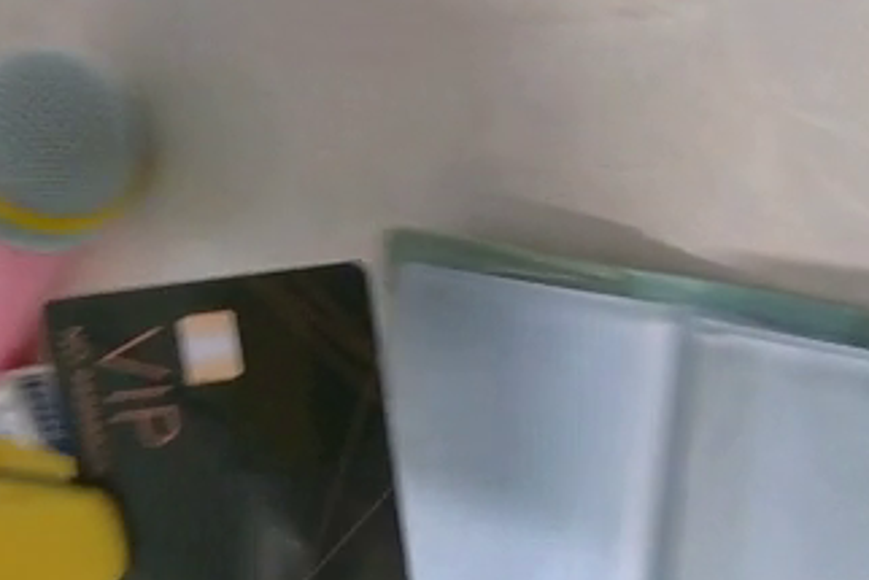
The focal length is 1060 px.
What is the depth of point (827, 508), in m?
0.174
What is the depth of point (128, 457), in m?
0.177
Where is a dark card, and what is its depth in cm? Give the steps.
Pixel: (219, 400)
Edges: (126, 528), (391, 492)
Apparent size = sqrt((391 - 126)**2 + (528 - 492)**2) = 267 px
Real size ~ 4.5 cm
Depth = focal length * real size / apparent size = 1060 * 4.5 / 267 = 17.9 cm
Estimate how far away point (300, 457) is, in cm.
17.8
